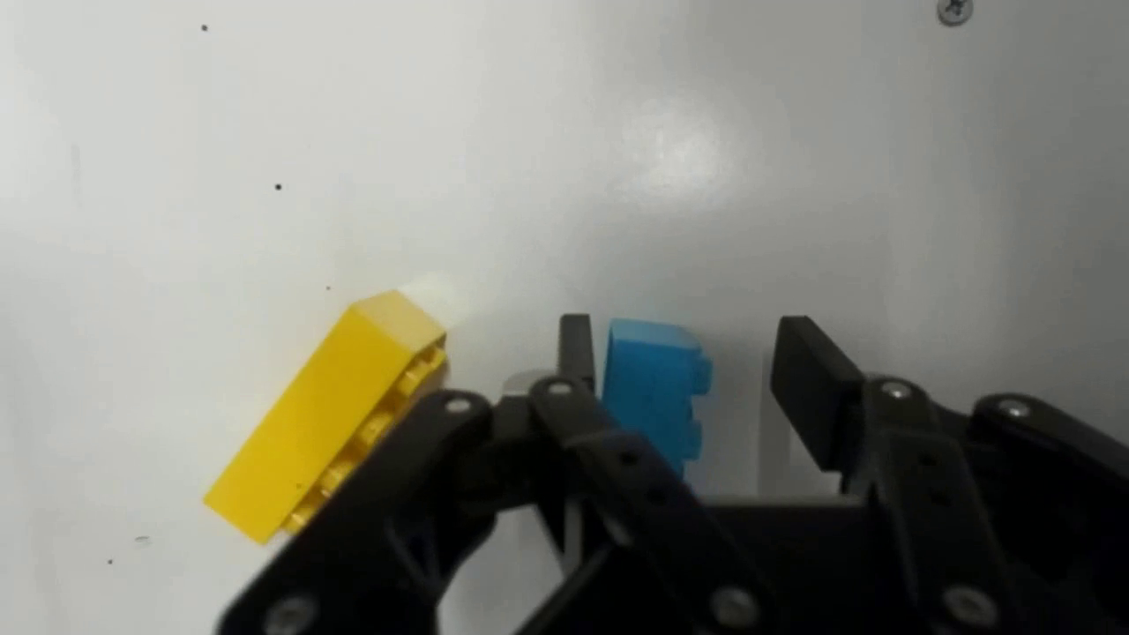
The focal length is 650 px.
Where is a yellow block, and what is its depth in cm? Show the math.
Position in the image: (322, 427)
Opposite edges: (241, 530), (417, 308)
Size in pixels = √((417 - 241)² + (530 - 308)²) = 283 px
Actual size ≈ 6.9 cm
Depth = focal length × actual size / size in pixels = 650 × 6.9 / 283 = 15.8 cm
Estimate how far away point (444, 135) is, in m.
0.172
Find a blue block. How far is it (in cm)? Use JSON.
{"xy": [648, 389], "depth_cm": 14.5}
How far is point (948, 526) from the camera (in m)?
0.080
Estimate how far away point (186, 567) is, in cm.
19.7
